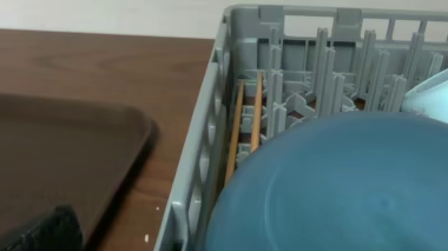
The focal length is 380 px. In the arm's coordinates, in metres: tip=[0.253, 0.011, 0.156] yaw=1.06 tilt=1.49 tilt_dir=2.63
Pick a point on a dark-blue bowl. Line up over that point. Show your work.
Dark-blue bowl: at (382, 204)
Going straight down, the gripper lands: below the image
Error right in the image: about 0.055 m
Error up in the image: about 0.059 m
Image right, in the arm's axes = (cos(yaw), sin(yaw)) = (cos(1.06), sin(1.06)) = (0.489, 0.872)
Image up, in the arm's axes = (-sin(yaw), cos(yaw)) = (-0.872, 0.489)
Move = error right * image right + error up * image up = 0.055 * (0.489, 0.872) + 0.059 * (-0.872, 0.489) = (-0.025, 0.077) m
Goal = tip + move = (0.253, 0.011) + (-0.025, 0.077) = (0.228, 0.088) m
Length of the move = sqrt((-0.025)^2 + 0.077^2) = 0.081 m
Lined up before the move (within 0.02 m)? 0.081 >= 0.02, so no
